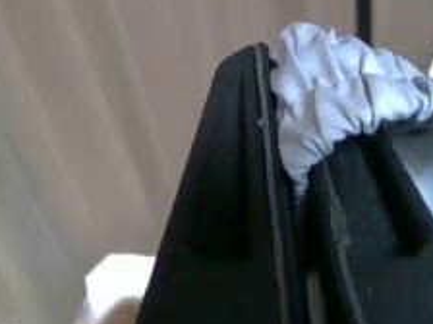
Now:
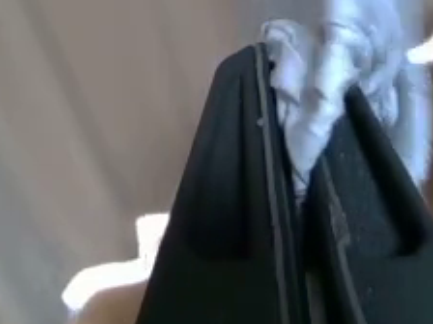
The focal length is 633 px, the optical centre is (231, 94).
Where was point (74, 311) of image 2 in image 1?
[91, 297]
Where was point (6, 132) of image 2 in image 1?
[38, 111]
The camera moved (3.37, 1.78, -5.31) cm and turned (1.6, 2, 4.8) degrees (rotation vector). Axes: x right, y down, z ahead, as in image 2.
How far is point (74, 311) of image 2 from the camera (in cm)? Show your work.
In image 1: (91, 297)
Lens distortion: small
With the camera's turn undone = (91, 297) rotated by (-1.6, -2, -4.8) degrees = (85, 331)
Disparity in y = 331 − 311 = 20 px
Pixels from centre = 331 − 94 = 237 px
Depth = (focal length × move down − pixels from centre × move ahead) ÷ disparity = (633 × 1.78 − 237 × (-5.31)) ÷ 20 = (1126.74 − (-1258.47)) ÷ 20 = 2385.21 ÷ 20 = 119.3 cm
